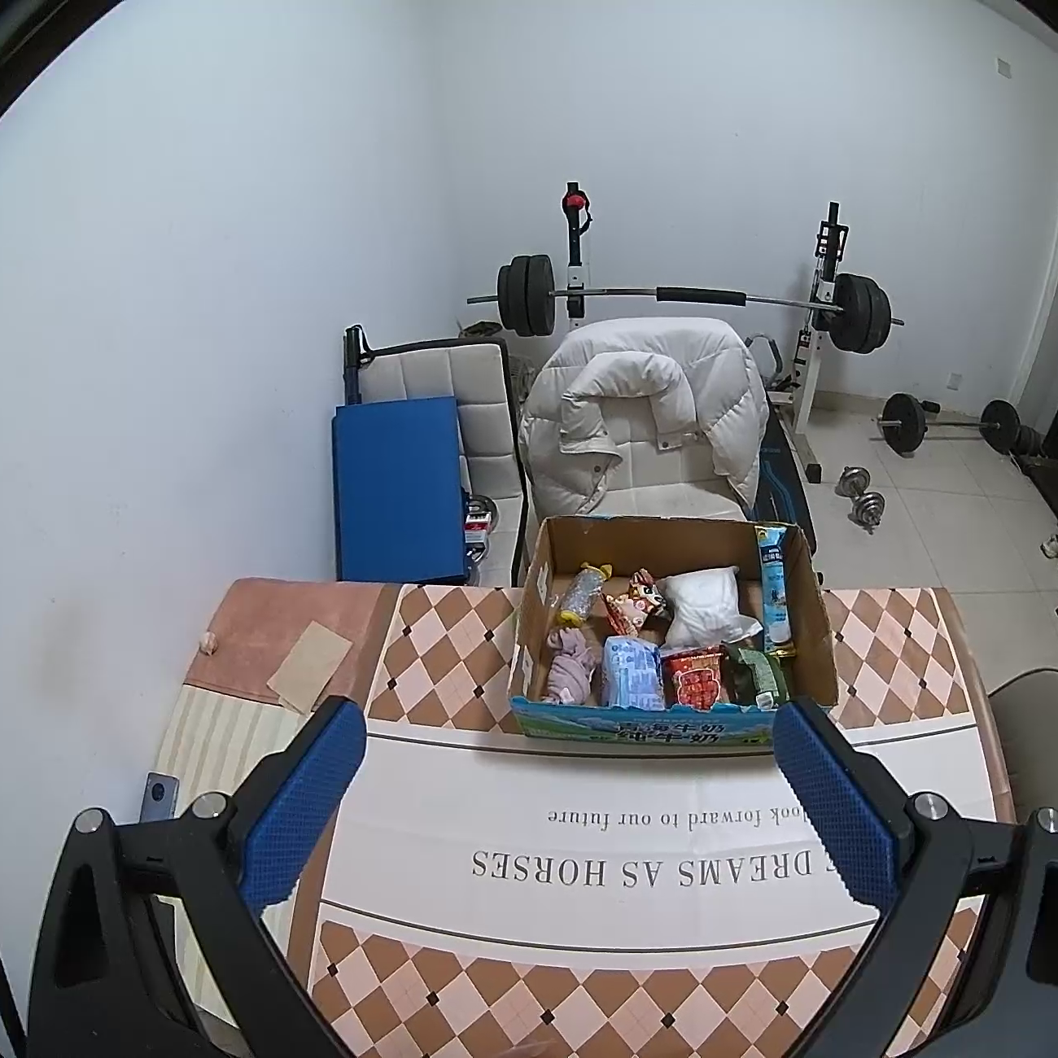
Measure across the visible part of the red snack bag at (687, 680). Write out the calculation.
True size ≈ 6.1 cm
Opposite edges: (667, 682), (720, 678)
Size in the image = √((720 − 667)² + (682 − 678)²) = 53 px
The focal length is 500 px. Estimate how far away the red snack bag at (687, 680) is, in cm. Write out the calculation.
Depth = focal length × true size / size in the image = 500 × 6.1 / 53 = 57.5 cm
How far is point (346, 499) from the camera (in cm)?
106.3
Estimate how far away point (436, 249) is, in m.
1.505
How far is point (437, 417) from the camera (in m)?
1.082
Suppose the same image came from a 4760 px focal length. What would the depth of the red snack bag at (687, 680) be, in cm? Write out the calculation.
Depth = focal length × true size / size in the image = 4760 × 6.1 / 53 = 547.8 cm
